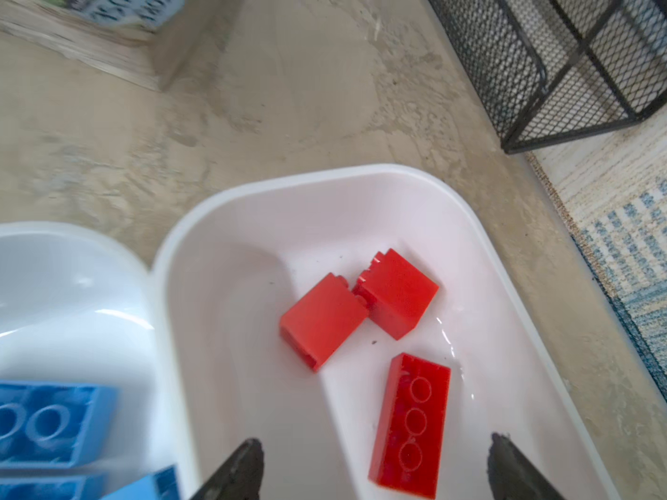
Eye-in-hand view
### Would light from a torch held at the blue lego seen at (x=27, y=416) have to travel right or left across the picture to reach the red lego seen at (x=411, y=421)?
right

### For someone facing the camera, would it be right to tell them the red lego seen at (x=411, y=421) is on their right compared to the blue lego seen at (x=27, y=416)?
no

